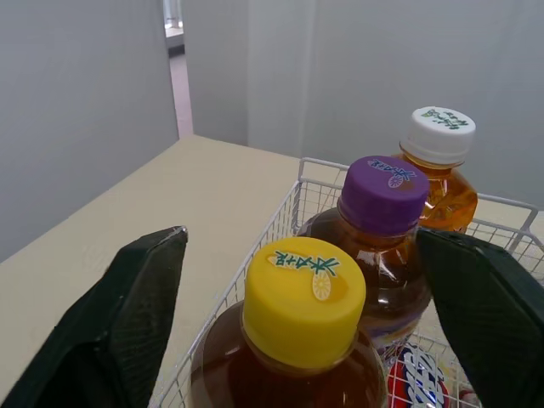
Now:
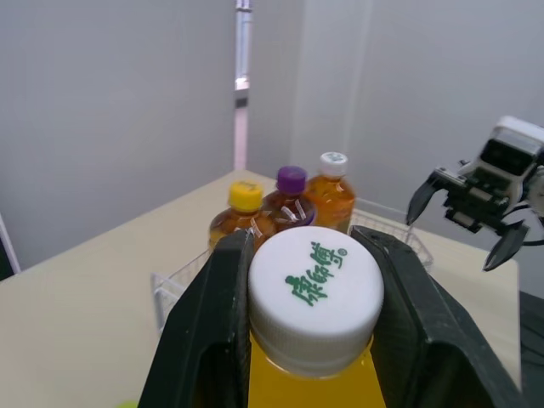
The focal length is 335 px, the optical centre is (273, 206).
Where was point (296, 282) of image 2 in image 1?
moved
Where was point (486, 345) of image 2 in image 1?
on the gripper
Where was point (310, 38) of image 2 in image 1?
out of view
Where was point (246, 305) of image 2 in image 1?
on the gripper
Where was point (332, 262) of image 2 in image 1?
moved
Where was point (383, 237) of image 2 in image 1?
on the gripper
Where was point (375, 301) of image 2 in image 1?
moved
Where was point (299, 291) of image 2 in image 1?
moved
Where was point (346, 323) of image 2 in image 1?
moved
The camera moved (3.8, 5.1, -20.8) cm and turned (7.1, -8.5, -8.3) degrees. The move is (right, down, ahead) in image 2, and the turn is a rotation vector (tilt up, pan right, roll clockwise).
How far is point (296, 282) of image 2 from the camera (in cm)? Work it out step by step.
In image 1: it moved, so can't triangulate
Depth ≈ 7.6 cm
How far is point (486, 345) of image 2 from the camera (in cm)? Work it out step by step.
In image 1: it moves with the camera, so can't triangulate
Depth ≈ 5.8 cm
